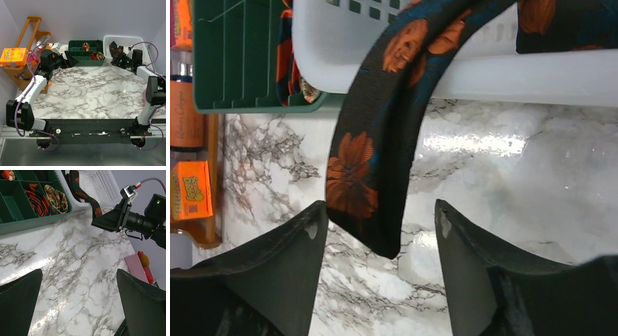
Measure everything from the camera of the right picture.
Taking depth into account, the basket at [526, 74] and the spot at pixel [471, 142] are 129 millimetres apart.
From the viewpoint of this photo, the spot at pixel [452, 171] is 224 millimetres away.
In this photo, of the spot at pixel [471, 142] and the basket at [526, 74], the one closer to the camera is the basket at [526, 74].
Going straight from the spot at pixel [480, 271] to the spot at pixel [452, 171] covers 156 millimetres.
The spot at pixel [524, 205] lies at roughly 189 millimetres from the camera.
Of the spot at pixel [480, 271] and the spot at pixel [341, 245], the more remote from the camera is the spot at pixel [341, 245].
The camera sees the spot at pixel [352, 324] at a depth of 313 millimetres.
